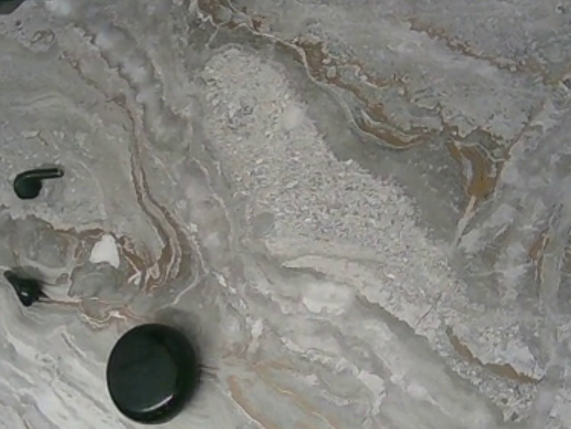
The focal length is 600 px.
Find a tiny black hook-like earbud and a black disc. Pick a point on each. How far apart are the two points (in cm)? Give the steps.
Tiny black hook-like earbud: pixel (28, 183), depth ≈ 35.9 cm
Black disc: pixel (154, 364), depth ≈ 28.5 cm
Offset across the image ≈ 13.1 cm
Depth offset = 35.9 - 28.5 = 7.4 cm
Straight-line distance = √(offset across the image² + depth offset²) = √(13.1² + 7.4²) = 15.0 cm
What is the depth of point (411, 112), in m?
0.269
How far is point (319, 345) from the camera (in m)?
0.271
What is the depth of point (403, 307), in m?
0.257
